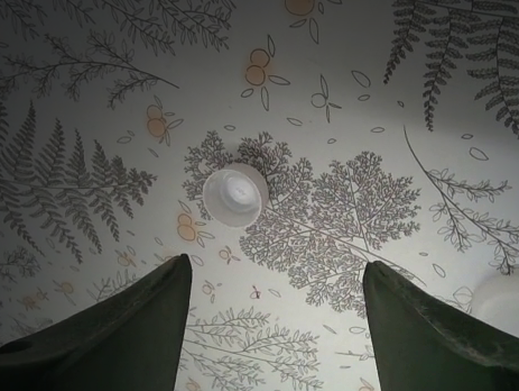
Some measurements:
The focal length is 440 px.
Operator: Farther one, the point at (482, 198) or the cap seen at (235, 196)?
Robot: the cap seen at (235, 196)
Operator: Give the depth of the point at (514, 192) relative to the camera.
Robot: 185 millimeters
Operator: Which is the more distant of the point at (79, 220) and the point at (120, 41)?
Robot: the point at (79, 220)
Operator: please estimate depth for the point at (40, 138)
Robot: 260 millimeters
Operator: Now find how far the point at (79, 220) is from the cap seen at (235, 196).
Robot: 111 millimeters
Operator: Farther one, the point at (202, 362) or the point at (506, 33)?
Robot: the point at (202, 362)
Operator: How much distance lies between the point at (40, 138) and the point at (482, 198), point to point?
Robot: 238 millimeters
